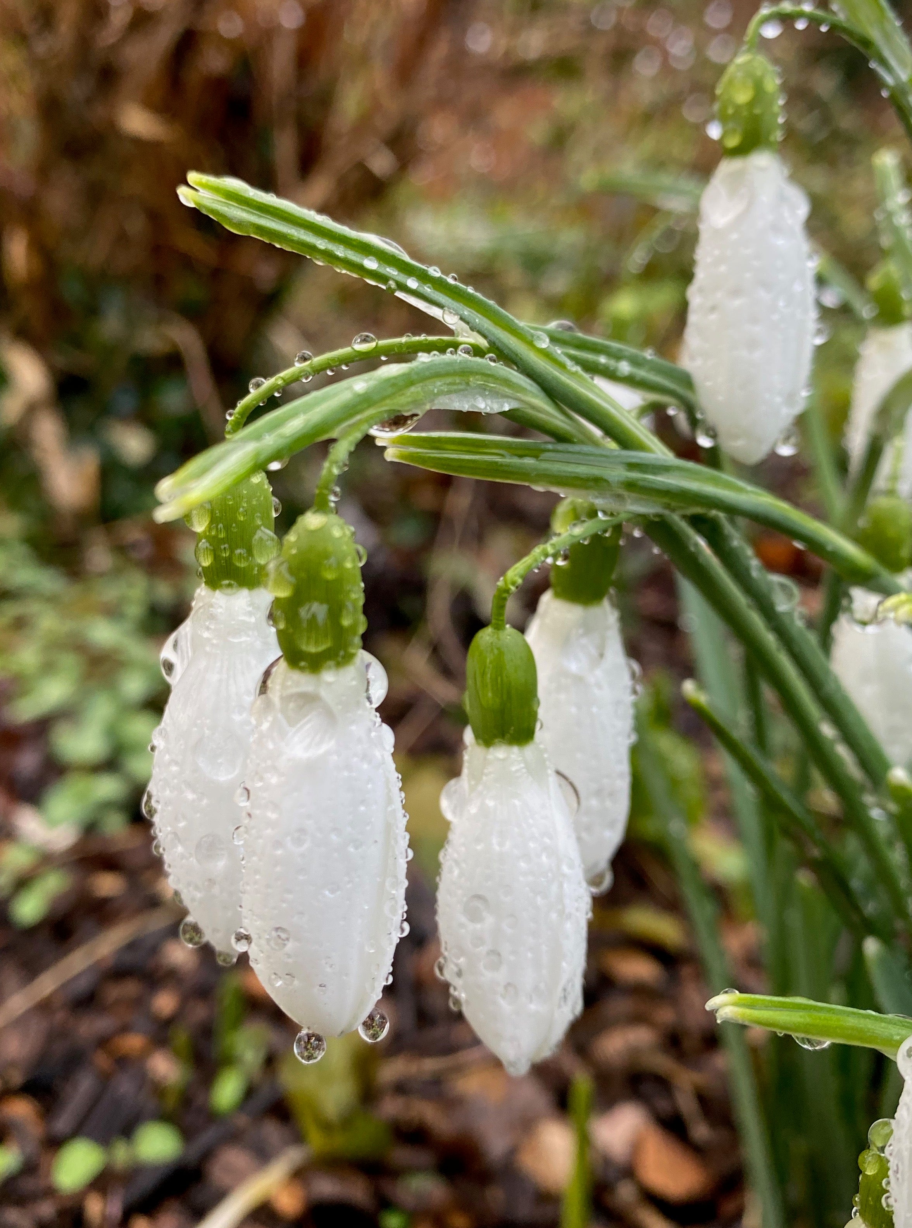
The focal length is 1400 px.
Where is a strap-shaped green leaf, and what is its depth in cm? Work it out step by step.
Position in the image: (633, 488)
Opposite edges: (394, 440), (895, 580)
Apparent size = sqrt((895 - 394)^2 + (580 - 440)^2) = 520 px
Real size ≈ 3.2 cm
Depth = focal length * real size / apparent size = 1400 * 3.2 / 520 = 8.6 cm
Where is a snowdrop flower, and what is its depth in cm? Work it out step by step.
Position in the image: (323, 803)
Opposite edges: (318, 509), (323, 1049)
Apparent size = sqrt((323 - 318)^2 + (1049 - 509)^2) = 540 px
Real size ≈ 3.0 cm
Depth = focal length * real size / apparent size = 1400 * 3.0 / 540 = 7.8 cm
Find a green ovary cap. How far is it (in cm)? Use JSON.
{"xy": [318, 593], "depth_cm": 7.5}
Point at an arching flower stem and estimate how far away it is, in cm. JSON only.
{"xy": [539, 559], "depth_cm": 8.3}
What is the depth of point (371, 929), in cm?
8.0
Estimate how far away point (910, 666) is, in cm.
10.6
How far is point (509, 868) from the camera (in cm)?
8.4
